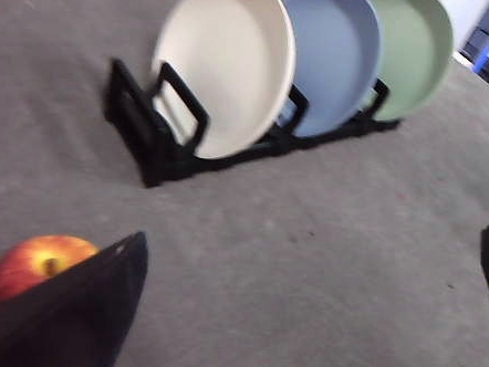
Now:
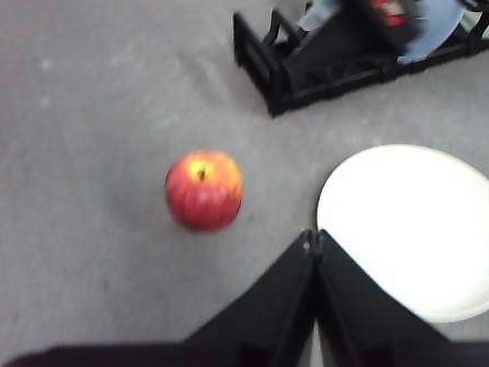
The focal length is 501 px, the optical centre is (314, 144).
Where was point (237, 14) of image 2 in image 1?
[118, 61]
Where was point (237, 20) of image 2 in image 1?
[118, 68]
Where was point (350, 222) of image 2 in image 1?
hidden
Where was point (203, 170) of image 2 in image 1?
[51, 262]
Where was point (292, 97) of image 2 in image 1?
[175, 166]
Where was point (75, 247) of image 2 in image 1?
out of view
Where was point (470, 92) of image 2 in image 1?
[362, 174]
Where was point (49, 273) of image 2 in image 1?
out of view
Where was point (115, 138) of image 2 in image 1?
out of view
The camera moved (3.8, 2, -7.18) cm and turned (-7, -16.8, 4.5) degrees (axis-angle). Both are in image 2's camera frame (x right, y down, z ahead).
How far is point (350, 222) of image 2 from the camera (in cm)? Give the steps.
Match in image 1: hidden, so can't triangulate
Depth ≈ 50.5 cm
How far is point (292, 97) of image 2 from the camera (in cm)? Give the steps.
Match in image 1: (175, 166)
Lens distortion: small
With the camera's turn undone = (175, 166) rotated by (7, 16.8, -4.5) degrees = (325, 109)
Disparity in x = 325 − 292 = 33 px
Pixels from centre = 325 − 314 = 11 px
Depth = (focal length × move right − pixels from centre × move ahead) / disparity = (501 × 3.8 − 11 × (-7.18)) / 33 = (1903.8 − (-78.98)) / 33 = 1982.78 / 33 = 60.1 cm
